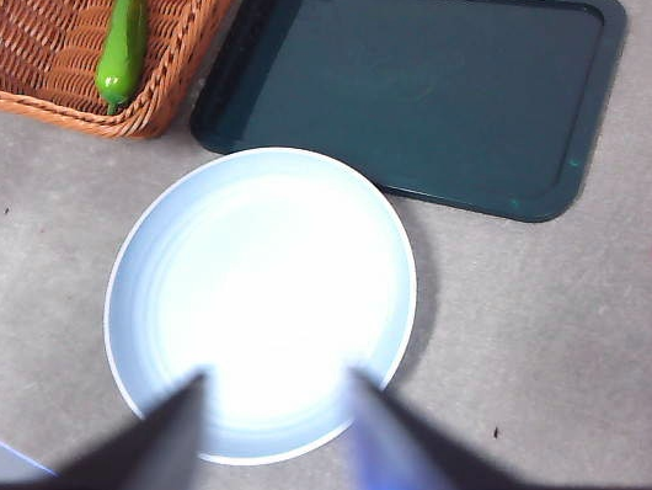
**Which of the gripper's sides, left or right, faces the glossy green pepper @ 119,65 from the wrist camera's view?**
left

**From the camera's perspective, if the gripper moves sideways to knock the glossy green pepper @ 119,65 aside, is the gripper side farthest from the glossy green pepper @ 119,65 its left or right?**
right

